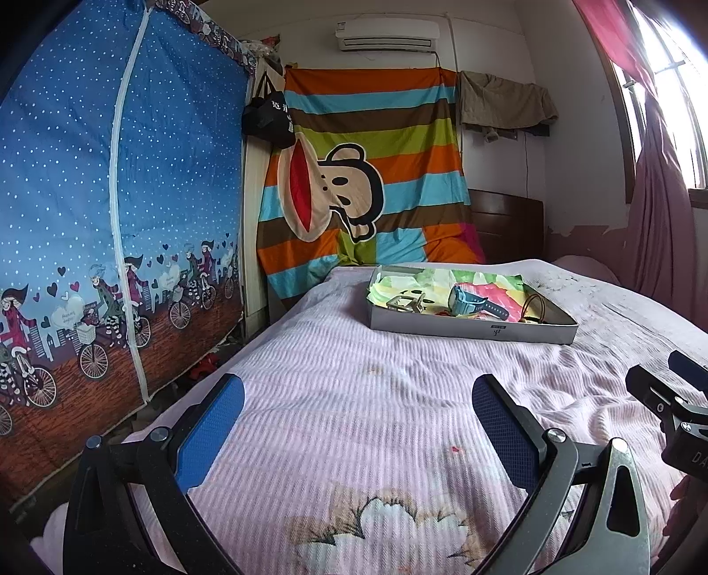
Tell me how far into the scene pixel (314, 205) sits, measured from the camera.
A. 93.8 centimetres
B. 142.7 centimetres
B.
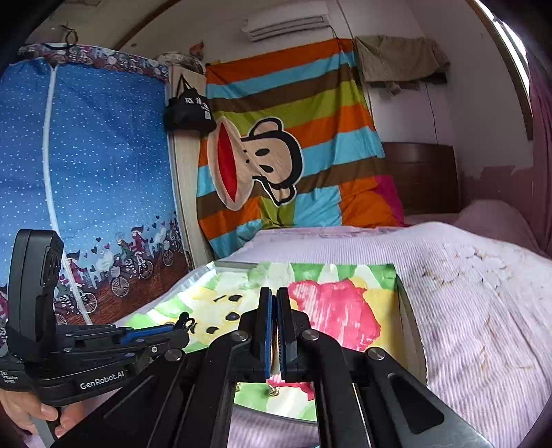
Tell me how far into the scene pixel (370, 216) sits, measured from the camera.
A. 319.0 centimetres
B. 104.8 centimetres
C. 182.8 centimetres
B.
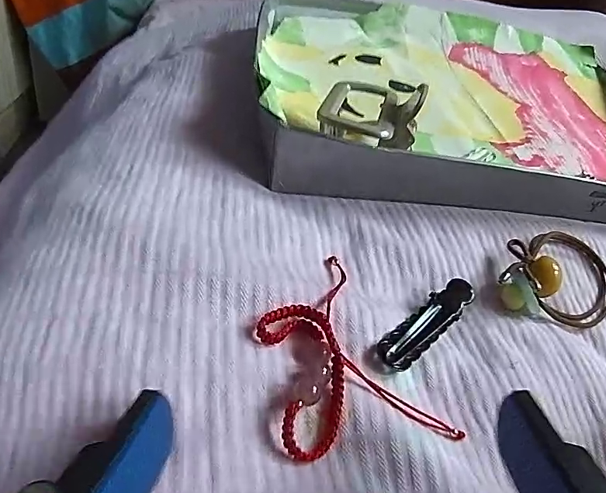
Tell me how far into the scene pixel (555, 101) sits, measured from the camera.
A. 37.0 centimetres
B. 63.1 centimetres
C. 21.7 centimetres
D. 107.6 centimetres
A.
